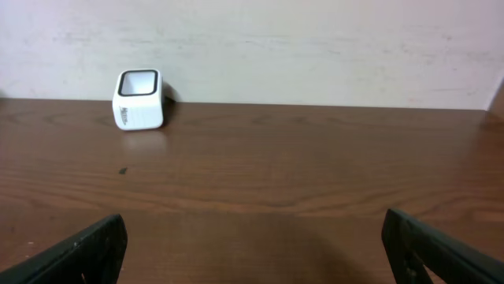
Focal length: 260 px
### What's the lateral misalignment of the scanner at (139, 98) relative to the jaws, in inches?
7.9 in to the left

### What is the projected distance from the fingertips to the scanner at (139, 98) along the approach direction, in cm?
37.5 cm

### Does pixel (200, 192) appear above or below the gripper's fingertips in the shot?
above

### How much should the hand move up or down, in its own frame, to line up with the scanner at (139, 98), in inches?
1.9 in down

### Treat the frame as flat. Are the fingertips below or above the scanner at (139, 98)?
below

